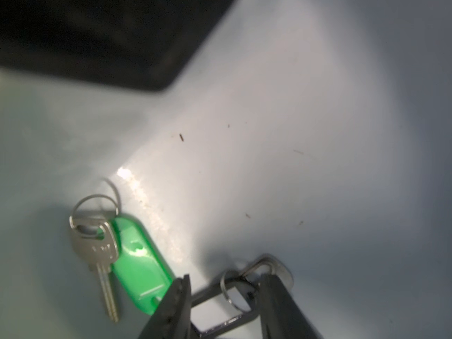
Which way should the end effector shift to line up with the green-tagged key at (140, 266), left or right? In this image, the green-tagged key at (140, 266) sits on the gripper's left.
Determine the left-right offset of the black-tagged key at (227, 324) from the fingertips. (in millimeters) The lateral shift required before the jaws line up with the black-tagged key at (227, 324) is 1 mm left.
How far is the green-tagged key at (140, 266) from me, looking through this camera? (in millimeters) Relative to the camera, the green-tagged key at (140, 266) sits at a depth of 103 mm.
